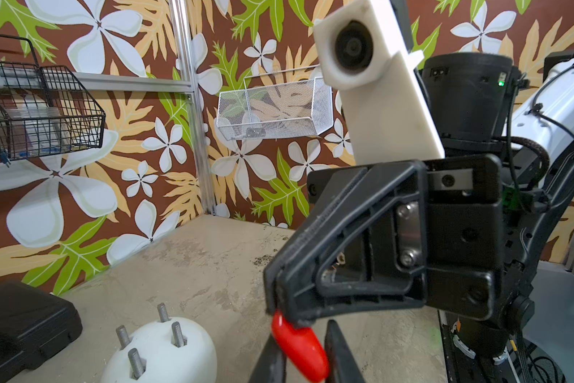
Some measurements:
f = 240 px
> If I wanted my jaws lined up with the protruding screw at pixel (134, 359), how far would I slide sideways?
Left: 16.6 cm
> Along the viewing direction, how far away is the protruding screw at pixel (134, 359)?
23.4 cm
> From the gripper's perspective, how far above or below its aim is the protruding screw at pixel (134, 359)?
Down: 14.9 cm
